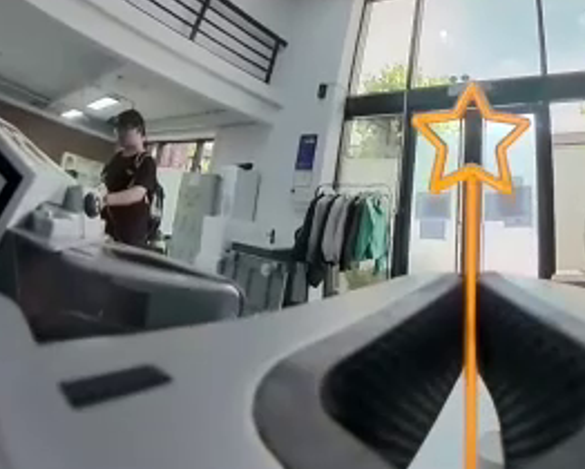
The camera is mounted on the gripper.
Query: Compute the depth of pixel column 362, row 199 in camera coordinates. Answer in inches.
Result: It's 141.4 inches away.
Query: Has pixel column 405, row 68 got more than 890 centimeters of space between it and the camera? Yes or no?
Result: No
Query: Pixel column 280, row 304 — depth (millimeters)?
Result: 4010 millimeters.
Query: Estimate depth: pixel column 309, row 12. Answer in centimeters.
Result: Estimated at 483.0 centimeters.
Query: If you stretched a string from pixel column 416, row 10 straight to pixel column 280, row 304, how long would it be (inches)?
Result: approx 162.3 inches
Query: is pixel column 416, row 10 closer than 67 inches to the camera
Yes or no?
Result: No
